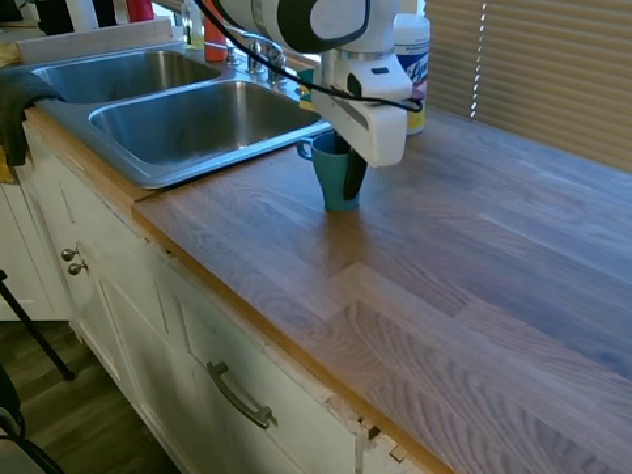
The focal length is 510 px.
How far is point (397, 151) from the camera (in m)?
0.603
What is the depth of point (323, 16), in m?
0.501
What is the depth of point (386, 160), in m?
0.603
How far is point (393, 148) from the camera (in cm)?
59.9
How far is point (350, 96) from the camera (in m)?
0.604
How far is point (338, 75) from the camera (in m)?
0.596
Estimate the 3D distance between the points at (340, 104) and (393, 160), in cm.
11.4
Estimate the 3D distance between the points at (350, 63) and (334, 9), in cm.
8.8
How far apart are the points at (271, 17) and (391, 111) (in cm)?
16.6
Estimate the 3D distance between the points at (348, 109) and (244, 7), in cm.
17.6
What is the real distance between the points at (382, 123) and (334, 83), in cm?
8.2
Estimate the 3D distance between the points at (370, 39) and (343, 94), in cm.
7.7
